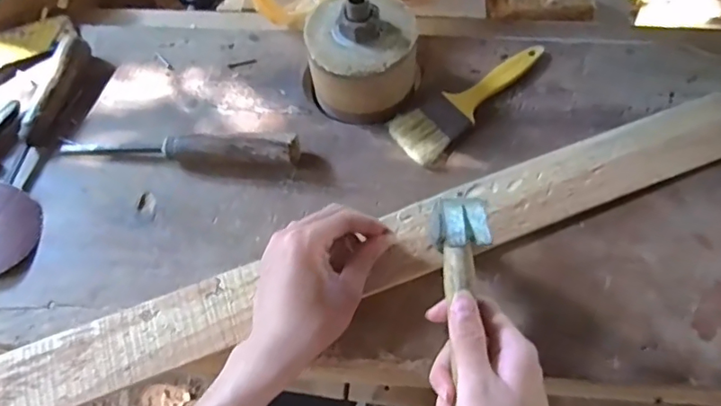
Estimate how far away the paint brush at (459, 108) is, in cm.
51.3
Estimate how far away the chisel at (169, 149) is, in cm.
49.5
